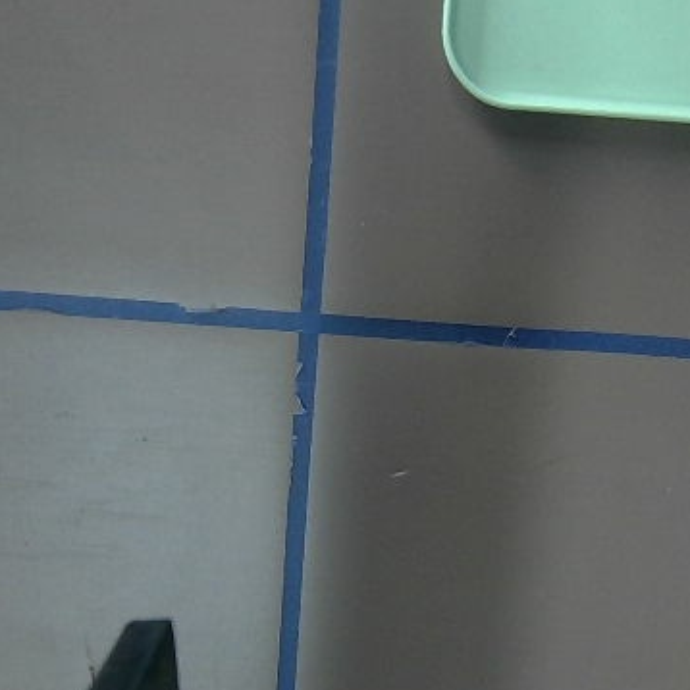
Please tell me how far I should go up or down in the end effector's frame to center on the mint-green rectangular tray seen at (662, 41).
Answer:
You'd move 15.9 cm up.
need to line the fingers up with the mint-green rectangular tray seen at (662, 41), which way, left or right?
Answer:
Right, I think.
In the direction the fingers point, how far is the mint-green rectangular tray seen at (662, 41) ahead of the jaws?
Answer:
About 30.4 cm along the axis.
